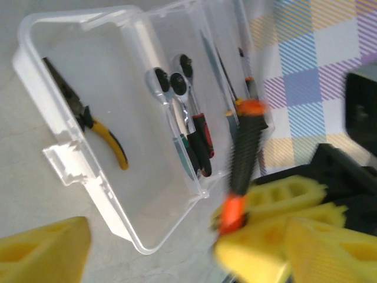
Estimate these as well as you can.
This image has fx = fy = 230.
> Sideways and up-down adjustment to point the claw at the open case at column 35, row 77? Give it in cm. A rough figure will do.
13 centimetres to the left / 3 centimetres up
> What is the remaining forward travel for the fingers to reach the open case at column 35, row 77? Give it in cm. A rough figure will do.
About 14 centimetres
